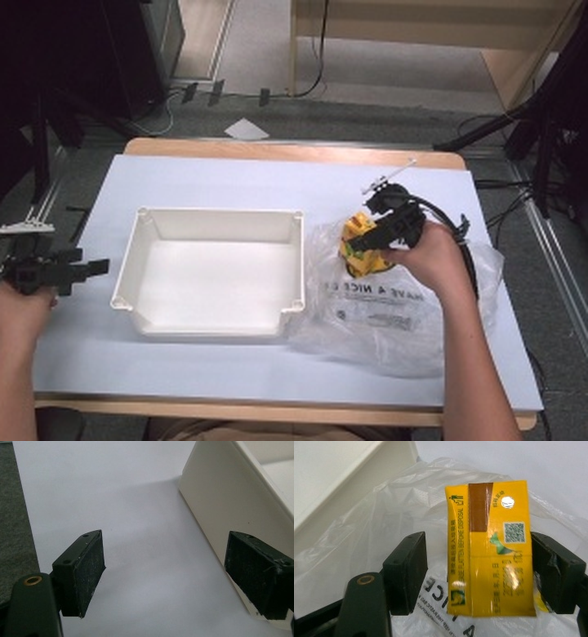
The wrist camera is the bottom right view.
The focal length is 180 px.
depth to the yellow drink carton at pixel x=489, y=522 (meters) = 0.081
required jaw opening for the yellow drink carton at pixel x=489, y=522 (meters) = 0.038
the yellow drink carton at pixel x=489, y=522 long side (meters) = 0.060
